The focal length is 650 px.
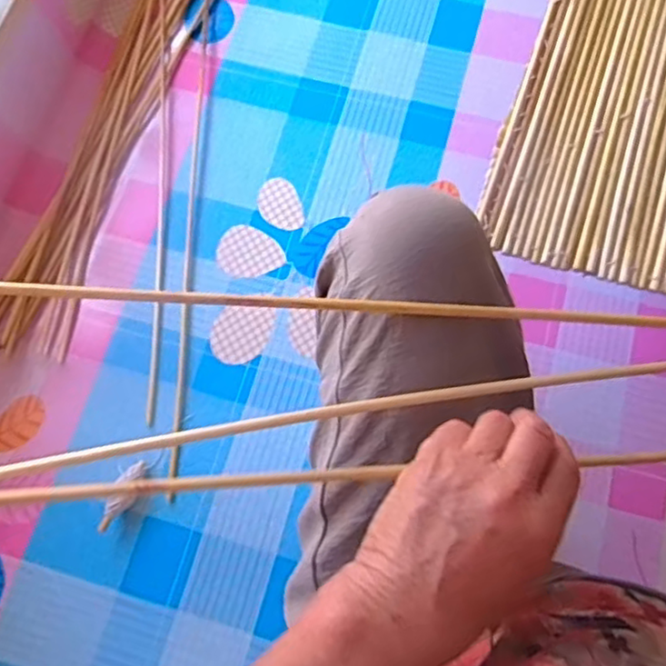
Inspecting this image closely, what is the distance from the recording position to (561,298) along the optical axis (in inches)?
29.25

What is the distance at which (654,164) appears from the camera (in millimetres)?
494

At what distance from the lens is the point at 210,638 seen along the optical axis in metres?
0.739

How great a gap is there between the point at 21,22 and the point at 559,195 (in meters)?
0.629

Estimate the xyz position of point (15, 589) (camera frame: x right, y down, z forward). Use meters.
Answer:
(-0.328, 0.259, 0.767)

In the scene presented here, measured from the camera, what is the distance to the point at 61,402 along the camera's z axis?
80.5cm

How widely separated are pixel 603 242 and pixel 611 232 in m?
0.010

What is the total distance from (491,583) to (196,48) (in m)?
0.773

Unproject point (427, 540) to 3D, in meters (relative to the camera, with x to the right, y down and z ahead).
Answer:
(0.043, 0.088, 0.302)

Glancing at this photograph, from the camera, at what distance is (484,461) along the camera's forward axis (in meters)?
0.314

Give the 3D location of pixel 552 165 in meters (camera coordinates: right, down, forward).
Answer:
(0.179, -0.137, 0.501)

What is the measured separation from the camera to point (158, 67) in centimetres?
83.2

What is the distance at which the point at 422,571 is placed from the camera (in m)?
0.297

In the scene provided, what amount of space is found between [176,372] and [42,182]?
327mm

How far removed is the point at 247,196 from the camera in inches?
31.87

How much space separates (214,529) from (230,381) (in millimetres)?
156

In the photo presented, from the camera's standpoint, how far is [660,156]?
494 millimetres

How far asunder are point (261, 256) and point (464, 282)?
1.523 feet
